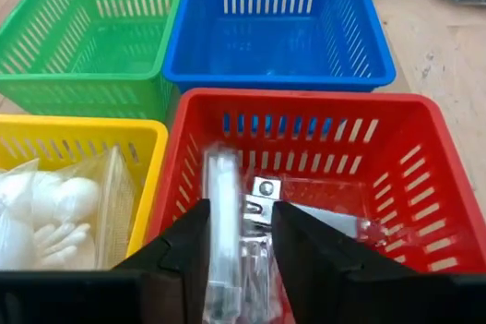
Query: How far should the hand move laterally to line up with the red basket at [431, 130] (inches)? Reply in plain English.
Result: For the fingers to line up with the red basket at [431, 130], the hand should shift 3.1 inches to the right.
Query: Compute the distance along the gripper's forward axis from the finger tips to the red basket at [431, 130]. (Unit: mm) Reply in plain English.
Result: For the fingertips to be even with the red basket at [431, 130], the arm must advance 22 millimeters.
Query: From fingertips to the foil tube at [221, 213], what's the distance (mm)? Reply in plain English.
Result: The separation between the fingertips and the foil tube at [221, 213] measures 23 millimeters.
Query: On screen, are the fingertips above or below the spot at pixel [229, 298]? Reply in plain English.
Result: In the picture, the fingertips are above the spot at pixel [229, 298].
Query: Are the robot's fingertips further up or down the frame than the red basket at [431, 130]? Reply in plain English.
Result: The robot's fingertips are further down in the frame.
